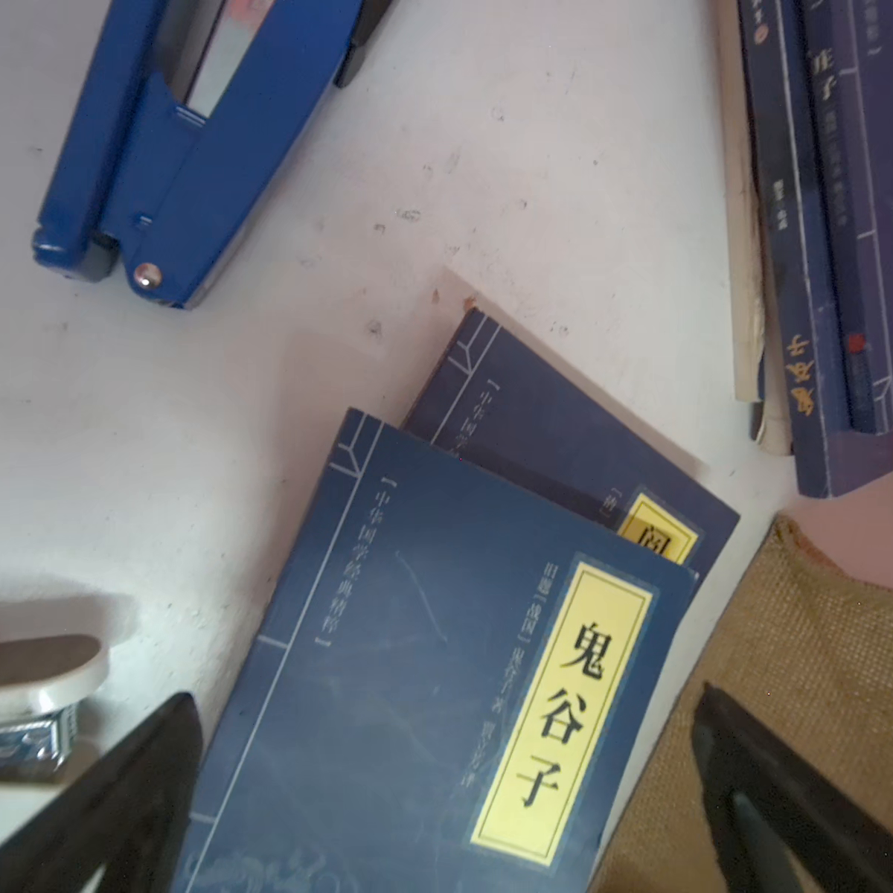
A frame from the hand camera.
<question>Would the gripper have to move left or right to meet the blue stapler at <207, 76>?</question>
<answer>To bring the tool in line with the blue stapler at <207, 76>, nudge it left.</answer>
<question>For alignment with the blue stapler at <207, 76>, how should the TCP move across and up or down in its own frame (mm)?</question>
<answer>To center the blue stapler at <207, 76> on the tool axis, the gripper moves 59 mm to the left and 108 mm up.</answer>
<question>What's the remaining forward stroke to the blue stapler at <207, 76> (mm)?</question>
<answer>For the fingertips to be even with the blue stapler at <207, 76>, the arm must advance 90 mm.</answer>
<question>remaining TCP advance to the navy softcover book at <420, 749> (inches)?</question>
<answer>The forward offset of the navy softcover book at <420, 749> from the gripper's fingertips along the gripper's pointing direction is 1.5 in.</answer>
